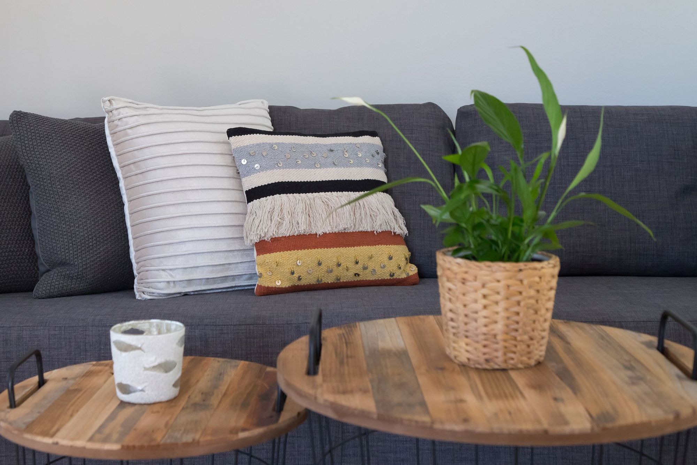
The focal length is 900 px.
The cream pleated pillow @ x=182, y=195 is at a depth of 2.2 m.
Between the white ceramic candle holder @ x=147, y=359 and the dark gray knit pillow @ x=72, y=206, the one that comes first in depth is the white ceramic candle holder.
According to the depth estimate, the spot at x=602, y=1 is 2.7 m from the camera.
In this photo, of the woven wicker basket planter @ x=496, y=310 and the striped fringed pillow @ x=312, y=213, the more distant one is the striped fringed pillow.
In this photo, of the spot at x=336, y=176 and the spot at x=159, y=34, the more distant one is the spot at x=159, y=34.
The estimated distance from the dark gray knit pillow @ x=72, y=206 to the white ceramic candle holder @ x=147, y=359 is 0.8 m.
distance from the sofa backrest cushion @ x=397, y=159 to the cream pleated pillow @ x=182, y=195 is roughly 0.6 m
